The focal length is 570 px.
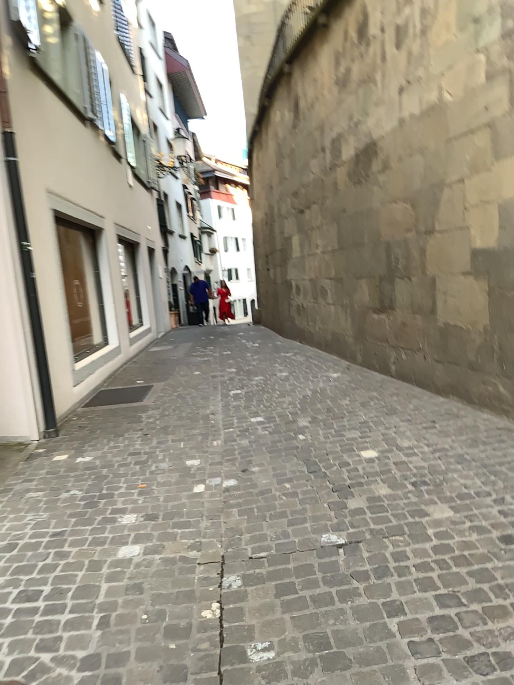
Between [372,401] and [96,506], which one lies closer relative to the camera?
[96,506]

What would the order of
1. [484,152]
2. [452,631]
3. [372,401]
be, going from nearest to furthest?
1. [452,631]
2. [484,152]
3. [372,401]

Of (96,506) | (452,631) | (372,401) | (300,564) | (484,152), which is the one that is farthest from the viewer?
(372,401)

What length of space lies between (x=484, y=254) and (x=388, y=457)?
63.0 inches

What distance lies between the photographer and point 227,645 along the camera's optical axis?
1938mm

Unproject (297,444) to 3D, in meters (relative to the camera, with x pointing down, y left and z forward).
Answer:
(0.73, -0.28, 3.82)

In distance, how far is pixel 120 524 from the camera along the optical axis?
114 inches

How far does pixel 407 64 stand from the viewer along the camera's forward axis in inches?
187

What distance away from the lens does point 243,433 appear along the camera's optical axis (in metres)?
4.24

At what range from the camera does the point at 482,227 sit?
3906 mm

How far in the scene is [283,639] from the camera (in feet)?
6.32

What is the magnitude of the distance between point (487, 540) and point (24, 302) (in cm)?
384

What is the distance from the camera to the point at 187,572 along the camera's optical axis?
2.41 m

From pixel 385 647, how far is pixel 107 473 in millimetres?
2277

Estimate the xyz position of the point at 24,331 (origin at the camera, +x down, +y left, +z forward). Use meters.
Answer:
(-0.03, 1.87, 4.62)

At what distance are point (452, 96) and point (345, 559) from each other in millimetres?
3336

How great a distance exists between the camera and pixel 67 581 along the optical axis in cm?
241

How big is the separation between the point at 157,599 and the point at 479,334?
286 cm

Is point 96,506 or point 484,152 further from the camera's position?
point 484,152

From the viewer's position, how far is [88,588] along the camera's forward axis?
7.69ft

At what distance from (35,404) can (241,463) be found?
77.9 inches

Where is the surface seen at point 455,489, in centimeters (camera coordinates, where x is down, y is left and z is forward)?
(76, -98, 282)
